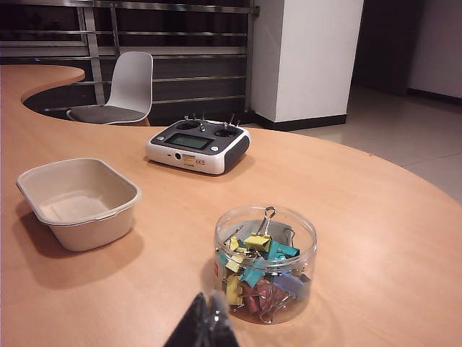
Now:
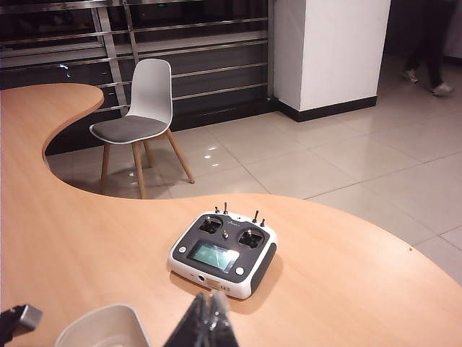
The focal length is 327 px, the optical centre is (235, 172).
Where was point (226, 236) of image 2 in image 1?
[202, 130]
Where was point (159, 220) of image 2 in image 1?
[137, 136]
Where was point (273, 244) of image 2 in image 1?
[246, 137]
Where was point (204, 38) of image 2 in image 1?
[186, 48]
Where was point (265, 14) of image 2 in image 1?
[245, 30]
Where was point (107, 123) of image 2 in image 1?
[85, 109]
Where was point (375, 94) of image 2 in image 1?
[344, 112]
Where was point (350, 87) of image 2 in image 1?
[322, 104]
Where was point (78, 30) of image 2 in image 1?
[61, 28]
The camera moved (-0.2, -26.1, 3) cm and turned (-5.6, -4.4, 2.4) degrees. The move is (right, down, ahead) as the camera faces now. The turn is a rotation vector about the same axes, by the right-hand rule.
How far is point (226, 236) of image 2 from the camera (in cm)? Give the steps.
Same point in image 1: (202, 130)
Lens distortion: small
Without the rotation = (202, 130) rotated by (5.6, 4.4, -2.4) degrees = (224, 98)
Shift in y = 98 − 236 = -138 px
Pixels from centre = 98 − 172 = -74 px
Depth = (focal length × move down − pixels from centre × move ahead) / shift = (327 × (-26.1) − (-74) × 3) / (-138) = (-8534.7 − (-222)) / (-138) = -8312.7 / (-138) = 60.2 cm
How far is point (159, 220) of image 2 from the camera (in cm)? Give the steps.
Same point in image 1: (137, 136)
Lens distortion: small
Without the rotation = (137, 136) rotated by (5.6, 4.4, -2.4) degrees = (161, 108)
Shift in y = 108 − 220 = -112 px
Pixels from centre = 108 − 172 = -64 px
Depth = (focal length × move down − pixels from centre × move ahead) / shift = (327 × (-26.1) − (-64) × 3) / (-112) = (-8534.7 − (-192)) / (-112) = -8342.7 / (-112) = 74.5 cm
